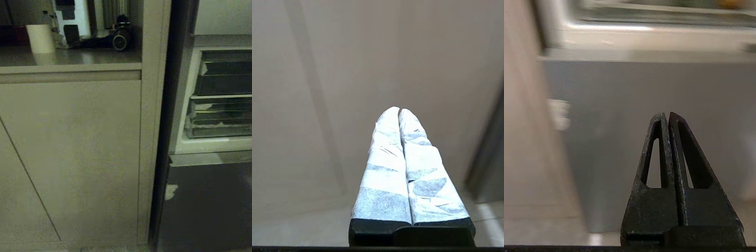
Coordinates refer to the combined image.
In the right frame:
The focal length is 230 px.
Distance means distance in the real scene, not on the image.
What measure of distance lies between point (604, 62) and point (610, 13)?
0.413 ft

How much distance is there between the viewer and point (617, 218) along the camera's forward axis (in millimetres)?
989

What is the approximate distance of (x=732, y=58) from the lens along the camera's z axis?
544mm

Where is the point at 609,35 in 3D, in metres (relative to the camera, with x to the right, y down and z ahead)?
(-0.050, -0.223, 0.566)

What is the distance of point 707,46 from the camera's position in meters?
0.58

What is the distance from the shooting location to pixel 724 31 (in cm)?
56.5

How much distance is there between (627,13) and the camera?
1.814 feet

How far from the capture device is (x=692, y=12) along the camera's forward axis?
0.57 m

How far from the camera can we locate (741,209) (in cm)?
111.6

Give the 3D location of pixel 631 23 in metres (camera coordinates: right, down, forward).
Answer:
(0.005, -0.250, 0.557)

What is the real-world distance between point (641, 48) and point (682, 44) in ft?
0.35

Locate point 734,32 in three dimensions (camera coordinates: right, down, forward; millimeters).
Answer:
(270, -240, 563)

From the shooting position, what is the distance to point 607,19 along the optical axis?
553mm

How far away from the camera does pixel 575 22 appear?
0.55 meters
